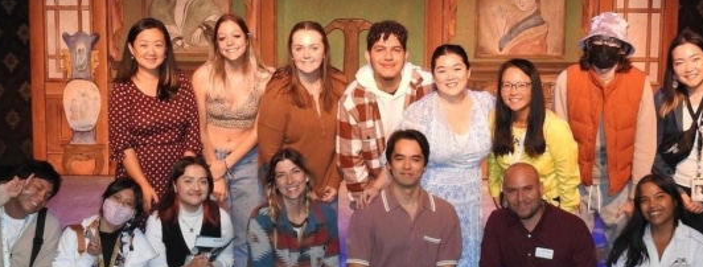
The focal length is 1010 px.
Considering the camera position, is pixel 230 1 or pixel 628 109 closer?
pixel 628 109

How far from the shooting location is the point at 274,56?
24.7 feet

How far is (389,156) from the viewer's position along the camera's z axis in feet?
11.9

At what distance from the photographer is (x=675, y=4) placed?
23.3ft

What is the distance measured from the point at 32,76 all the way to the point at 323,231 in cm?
445

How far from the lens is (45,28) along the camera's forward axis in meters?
7.37

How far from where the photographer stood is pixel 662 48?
7.19m

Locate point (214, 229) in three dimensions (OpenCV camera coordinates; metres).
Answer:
(-0.51, 0.35, 3.73)

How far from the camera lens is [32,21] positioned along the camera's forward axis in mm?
7357

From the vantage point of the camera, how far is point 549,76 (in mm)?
7305

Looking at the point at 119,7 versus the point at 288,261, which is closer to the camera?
the point at 288,261

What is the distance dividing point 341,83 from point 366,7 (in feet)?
11.7

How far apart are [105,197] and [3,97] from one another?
4.22 meters

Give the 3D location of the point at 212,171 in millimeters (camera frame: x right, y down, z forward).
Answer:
(-550, 149, 3976)

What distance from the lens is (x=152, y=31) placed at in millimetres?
3966

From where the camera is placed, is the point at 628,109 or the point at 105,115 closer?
the point at 628,109

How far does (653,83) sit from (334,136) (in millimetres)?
4058

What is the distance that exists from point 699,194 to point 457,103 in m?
0.98

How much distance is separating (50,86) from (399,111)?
4211mm

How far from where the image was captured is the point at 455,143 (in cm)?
380

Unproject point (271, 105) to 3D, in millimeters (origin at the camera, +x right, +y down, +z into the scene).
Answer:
(-309, -110, 3887)
